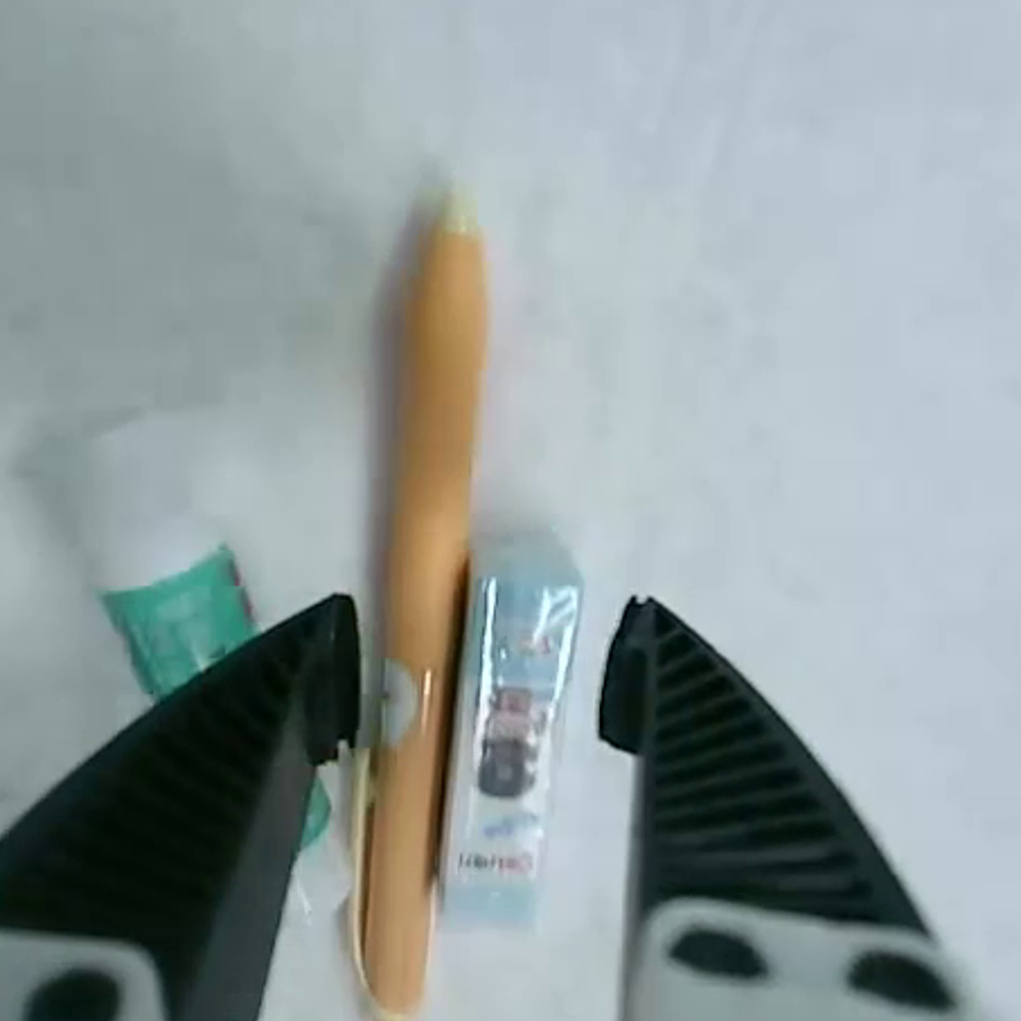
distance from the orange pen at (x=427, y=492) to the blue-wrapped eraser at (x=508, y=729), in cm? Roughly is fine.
4cm
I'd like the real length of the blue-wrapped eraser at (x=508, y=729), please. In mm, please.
around 62mm
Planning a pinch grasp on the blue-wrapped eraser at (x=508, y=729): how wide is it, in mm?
I'd put it at 15mm.
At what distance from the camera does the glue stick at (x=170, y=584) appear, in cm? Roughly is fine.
It's 16cm away.
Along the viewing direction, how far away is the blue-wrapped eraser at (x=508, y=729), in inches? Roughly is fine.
About 6in.
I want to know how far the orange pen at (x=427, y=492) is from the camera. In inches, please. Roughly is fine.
Maybe 6in.
